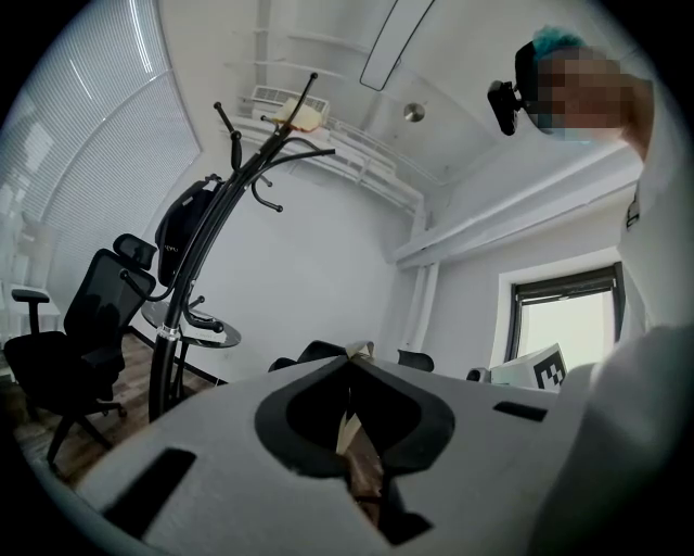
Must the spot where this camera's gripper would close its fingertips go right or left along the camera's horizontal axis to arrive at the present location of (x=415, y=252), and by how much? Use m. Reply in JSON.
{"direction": "right", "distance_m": 0.742}

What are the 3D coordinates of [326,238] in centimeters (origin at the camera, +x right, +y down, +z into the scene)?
(-23.8, -44.4, 188.3)

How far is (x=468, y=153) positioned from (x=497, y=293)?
1695 mm

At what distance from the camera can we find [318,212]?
6.308 feet

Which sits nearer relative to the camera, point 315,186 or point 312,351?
point 312,351

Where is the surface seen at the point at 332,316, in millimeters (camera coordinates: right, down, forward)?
(-161, 436, 1729)

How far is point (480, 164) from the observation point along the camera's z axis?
138.5cm

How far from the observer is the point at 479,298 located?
3.783 feet

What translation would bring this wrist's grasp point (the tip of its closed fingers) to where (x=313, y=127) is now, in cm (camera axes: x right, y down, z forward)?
(-10.9, -50.5, 28.1)

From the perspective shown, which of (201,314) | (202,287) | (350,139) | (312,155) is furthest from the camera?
(350,139)

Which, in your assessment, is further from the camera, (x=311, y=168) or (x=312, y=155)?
(x=311, y=168)

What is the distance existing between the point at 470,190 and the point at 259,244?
7.938 feet

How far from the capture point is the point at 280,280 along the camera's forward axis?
1647 mm

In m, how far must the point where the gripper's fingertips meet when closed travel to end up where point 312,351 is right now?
0.676

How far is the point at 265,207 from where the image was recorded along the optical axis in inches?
69.00

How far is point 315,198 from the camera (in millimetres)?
1950

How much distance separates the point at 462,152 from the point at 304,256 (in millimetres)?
2291

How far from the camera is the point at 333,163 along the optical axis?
173.9 centimetres

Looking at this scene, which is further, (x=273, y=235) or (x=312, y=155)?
(x=273, y=235)

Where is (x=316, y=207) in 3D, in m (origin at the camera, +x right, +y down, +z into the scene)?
(-0.386, -0.846, 1.926)

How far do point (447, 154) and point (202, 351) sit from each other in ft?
11.813

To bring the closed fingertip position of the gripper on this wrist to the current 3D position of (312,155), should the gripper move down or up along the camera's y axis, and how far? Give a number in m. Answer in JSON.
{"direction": "up", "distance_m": 0.346}

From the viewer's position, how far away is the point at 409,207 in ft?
6.543

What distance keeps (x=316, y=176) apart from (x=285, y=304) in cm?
172.2

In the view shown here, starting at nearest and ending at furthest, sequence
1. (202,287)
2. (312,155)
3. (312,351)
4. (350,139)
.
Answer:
(312,155), (312,351), (202,287), (350,139)

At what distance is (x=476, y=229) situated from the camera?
1042 millimetres

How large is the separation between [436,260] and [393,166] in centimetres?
124.5
